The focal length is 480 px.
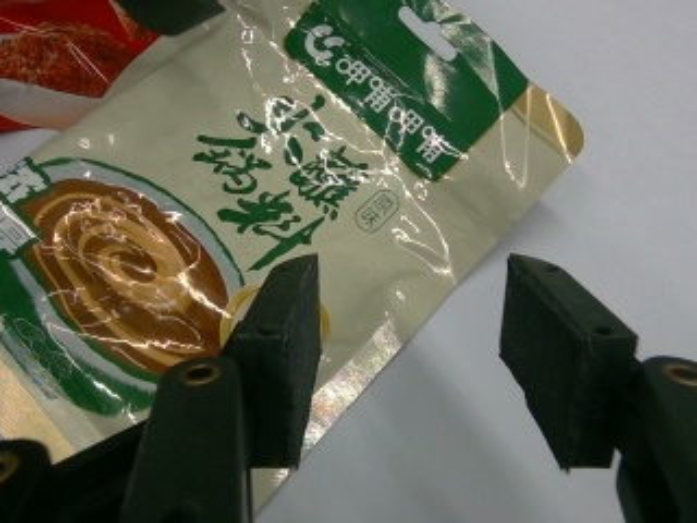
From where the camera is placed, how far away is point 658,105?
20.8 cm

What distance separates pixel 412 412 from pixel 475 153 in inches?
3.27

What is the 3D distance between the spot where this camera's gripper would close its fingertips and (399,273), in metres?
0.04

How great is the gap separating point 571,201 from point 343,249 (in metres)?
0.09

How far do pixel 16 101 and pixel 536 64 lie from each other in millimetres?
206

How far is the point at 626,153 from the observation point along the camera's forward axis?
190 millimetres

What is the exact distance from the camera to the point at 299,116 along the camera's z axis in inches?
6.10

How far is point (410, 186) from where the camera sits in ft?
0.51

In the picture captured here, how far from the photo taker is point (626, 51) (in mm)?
226

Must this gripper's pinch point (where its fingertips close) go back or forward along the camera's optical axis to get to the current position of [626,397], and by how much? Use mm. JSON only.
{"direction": "back", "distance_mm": 44}

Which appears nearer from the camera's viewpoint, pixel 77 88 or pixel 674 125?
pixel 77 88

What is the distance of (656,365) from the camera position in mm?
66

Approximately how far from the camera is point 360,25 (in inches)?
6.18

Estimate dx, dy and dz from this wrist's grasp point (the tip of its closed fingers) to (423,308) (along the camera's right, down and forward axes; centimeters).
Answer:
(0.8, 0.8, 3.3)

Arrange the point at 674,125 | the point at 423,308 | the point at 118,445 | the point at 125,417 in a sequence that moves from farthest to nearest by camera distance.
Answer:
the point at 674,125 > the point at 423,308 > the point at 125,417 > the point at 118,445

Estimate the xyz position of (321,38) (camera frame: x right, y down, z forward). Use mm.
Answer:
(-9, -75, 160)

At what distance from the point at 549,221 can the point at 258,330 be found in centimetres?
13.2

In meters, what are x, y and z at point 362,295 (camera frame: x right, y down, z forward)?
(0.004, 0.010, 0.140)

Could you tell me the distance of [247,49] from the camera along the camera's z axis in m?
0.16

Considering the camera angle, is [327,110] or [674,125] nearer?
[327,110]

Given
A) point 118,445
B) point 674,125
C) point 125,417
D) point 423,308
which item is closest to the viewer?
point 118,445

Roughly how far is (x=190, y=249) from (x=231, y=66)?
0.07 m

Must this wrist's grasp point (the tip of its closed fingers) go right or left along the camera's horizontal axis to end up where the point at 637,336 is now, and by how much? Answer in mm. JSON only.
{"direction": "right", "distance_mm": 27}

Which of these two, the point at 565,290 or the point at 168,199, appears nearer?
the point at 565,290

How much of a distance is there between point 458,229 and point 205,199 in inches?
3.07

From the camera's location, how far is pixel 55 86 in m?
0.16

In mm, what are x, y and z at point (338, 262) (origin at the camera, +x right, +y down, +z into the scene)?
(-3, 0, 141)
